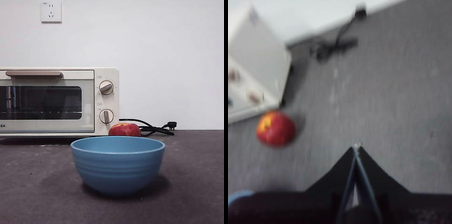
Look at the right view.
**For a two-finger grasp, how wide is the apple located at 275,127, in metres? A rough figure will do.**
About 0.08 metres.

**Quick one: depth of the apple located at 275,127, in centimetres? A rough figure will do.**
The apple located at 275,127 sits about 42 centimetres away.

